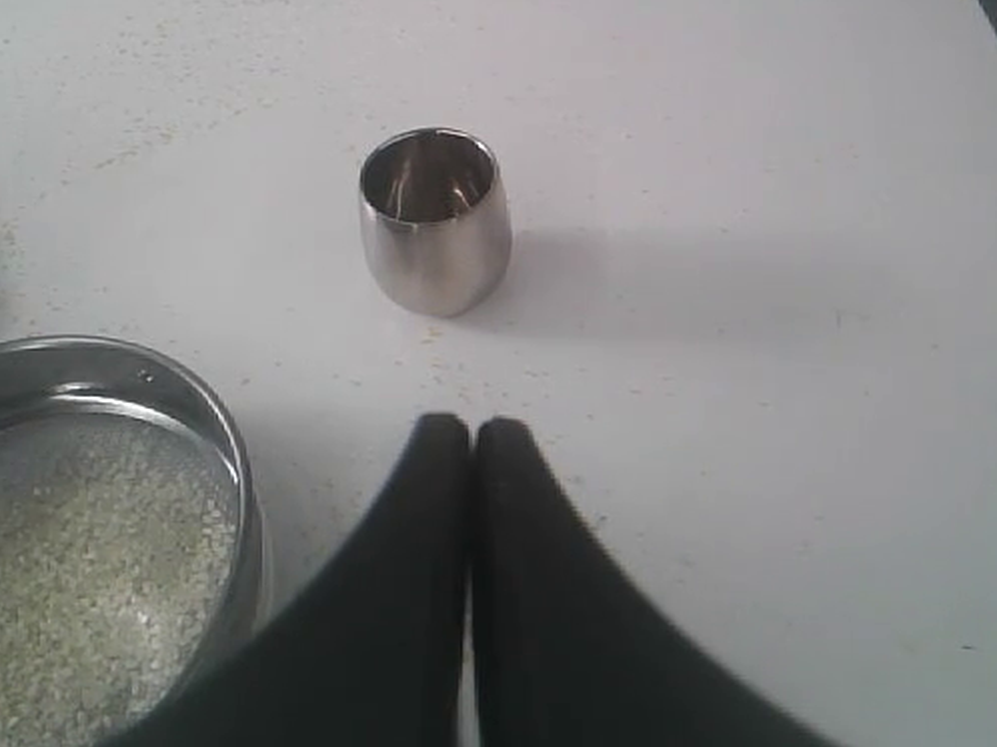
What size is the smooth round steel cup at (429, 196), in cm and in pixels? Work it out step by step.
Physical span ≈ 9.3 cm
Opposite edges: (419, 132), (450, 315)
Span in the image = √((450 - 419)² + (315 - 132)²) = 186 px
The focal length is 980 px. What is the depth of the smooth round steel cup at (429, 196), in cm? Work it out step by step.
Depth = focal length × physical span / span in the image = 980 × 9.3 / 186 = 49.0 cm
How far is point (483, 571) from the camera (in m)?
0.092
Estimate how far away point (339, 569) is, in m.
0.082
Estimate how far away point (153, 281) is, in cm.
53.8
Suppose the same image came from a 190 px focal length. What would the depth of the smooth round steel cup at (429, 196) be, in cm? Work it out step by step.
Depth = focal length × physical span / span in the image = 190 × 9.3 / 186 = 9.5 cm
